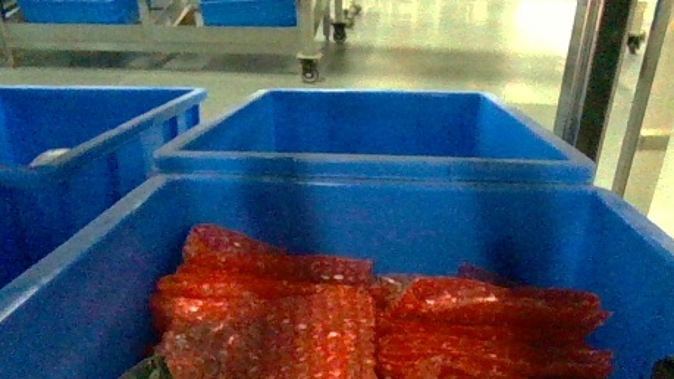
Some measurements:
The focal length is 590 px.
- fingertips to the blue bin seen at (13, 369) along approach axis: 11.6 cm.
- L/R offset to the blue bin seen at (13, 369): Left: 15.8 cm.
